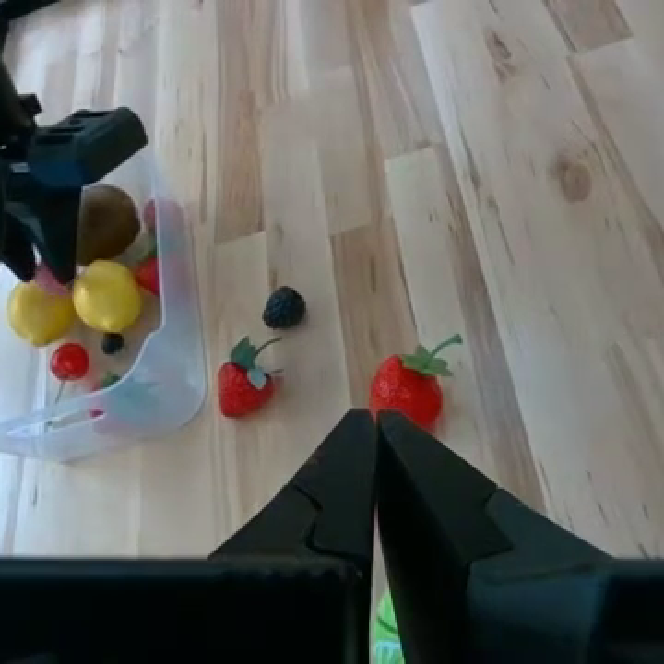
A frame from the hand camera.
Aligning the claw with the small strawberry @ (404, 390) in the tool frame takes 3 cm right and 7 cm down.
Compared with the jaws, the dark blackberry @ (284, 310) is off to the left.
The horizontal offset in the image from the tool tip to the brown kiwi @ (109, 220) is 16 cm left.
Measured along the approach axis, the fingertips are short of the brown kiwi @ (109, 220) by 30 cm.
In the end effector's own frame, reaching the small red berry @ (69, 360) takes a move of 18 cm left, 9 cm down and 26 cm forward.
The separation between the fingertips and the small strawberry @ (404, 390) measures 18 cm.
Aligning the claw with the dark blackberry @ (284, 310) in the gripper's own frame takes 4 cm left and 5 cm down.
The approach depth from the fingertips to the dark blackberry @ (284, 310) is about 24 cm.
